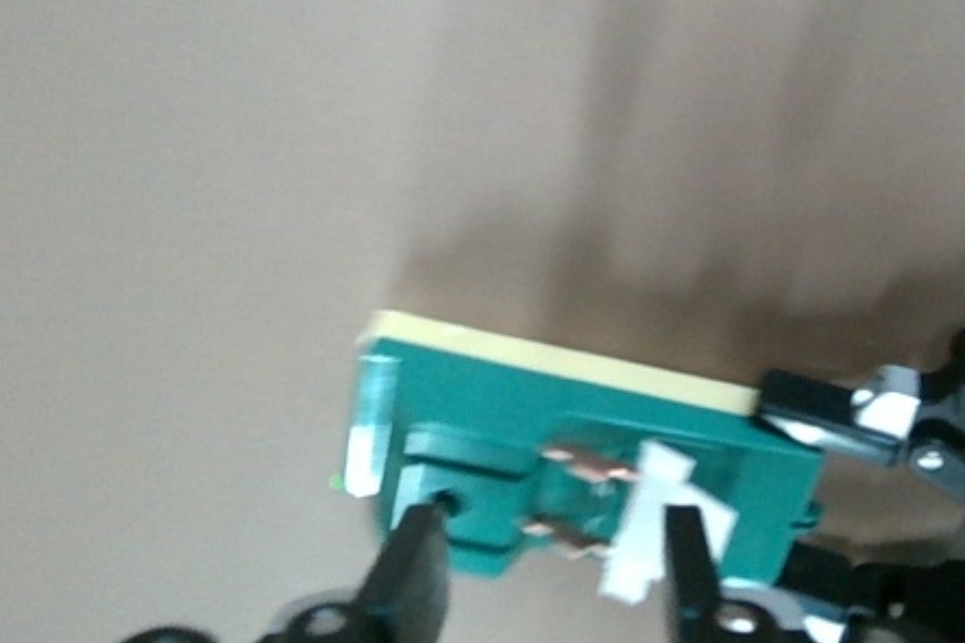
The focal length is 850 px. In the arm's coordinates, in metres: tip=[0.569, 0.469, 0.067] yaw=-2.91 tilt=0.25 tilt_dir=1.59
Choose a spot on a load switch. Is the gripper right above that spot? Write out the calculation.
Load switch: at (558, 458)
Where the gripper would land: (567, 451)
Gap right in the image ≈ -0.002 m
Gap up in the image ≈ -0.001 m
Image right, in the arm's axes = (cos(yaw), sin(yaw)) = (cos(-2.91), sin(-2.91)) = (-0.973, -0.230)
Image up, in the arm's axes = (-sin(yaw), cos(yaw)) = (0.230, -0.973)
Move = gap right × image right + gap up × image up = -0.002 × (-0.973, -0.230) + (-0.001) × (0.230, -0.973) = (0.002, 0.001) m
New position = tip + move = (0.569, 0.469) + (0.002, 0.001) = (0.571, 0.470) m
Distance to move = √(0.002² + 0.001²) = 0.002 m
Lined up (within 0.02 m)? 0.002 < 0.02, so yes
